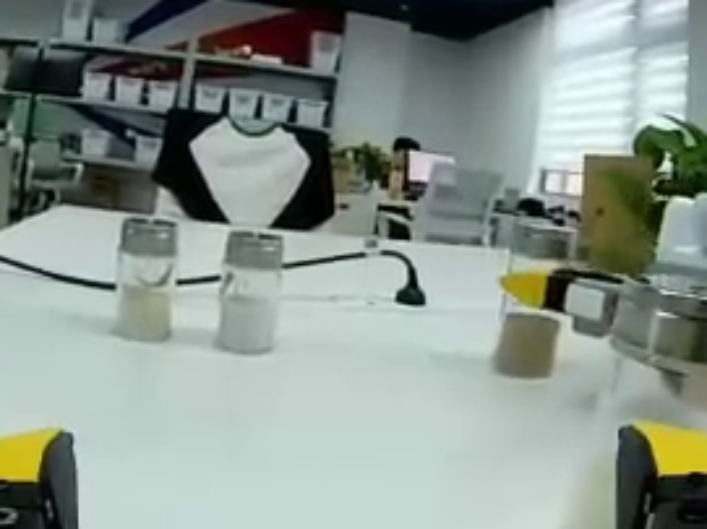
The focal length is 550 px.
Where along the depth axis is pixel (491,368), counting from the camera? around 446 mm
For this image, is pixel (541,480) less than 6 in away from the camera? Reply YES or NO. NO
